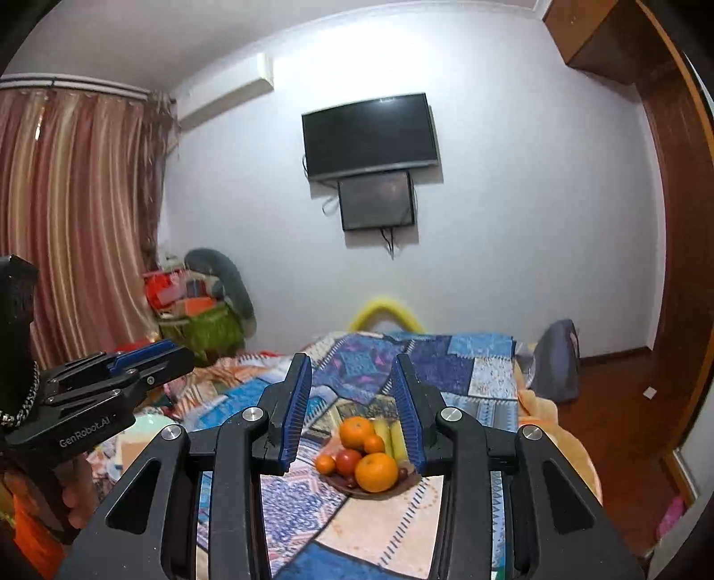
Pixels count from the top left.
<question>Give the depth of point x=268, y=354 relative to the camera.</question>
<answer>Around 112 cm</answer>
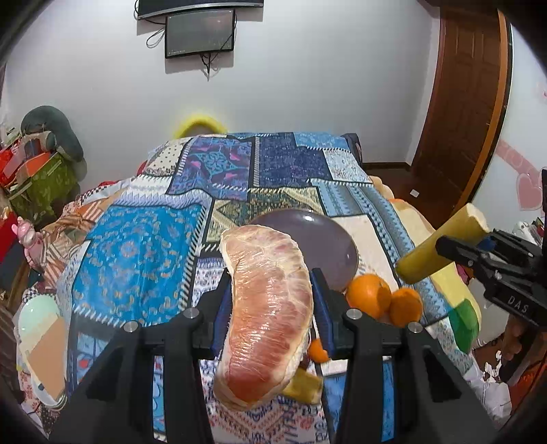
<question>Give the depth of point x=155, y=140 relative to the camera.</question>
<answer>Around 113 cm</answer>
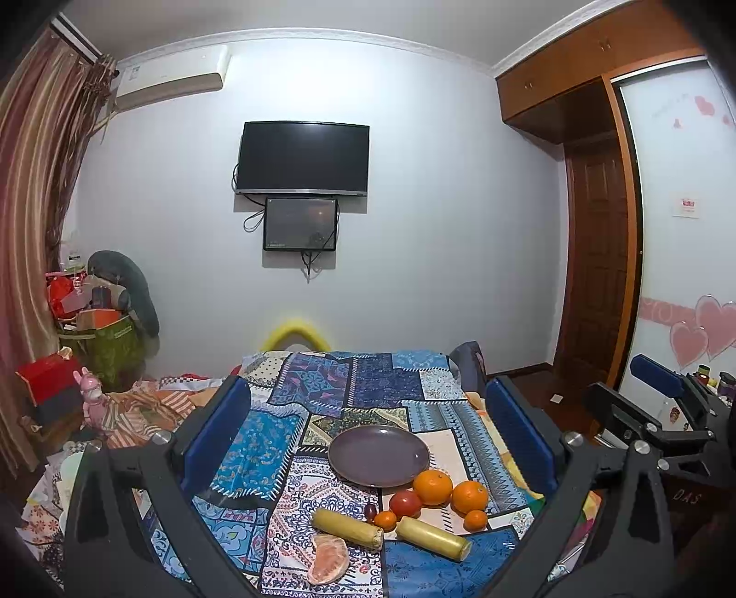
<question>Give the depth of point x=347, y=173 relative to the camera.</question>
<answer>Around 144 cm</answer>
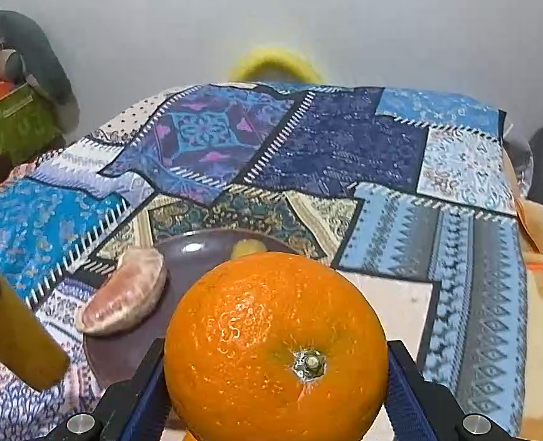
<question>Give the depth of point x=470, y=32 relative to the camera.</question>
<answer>Around 107 cm</answer>
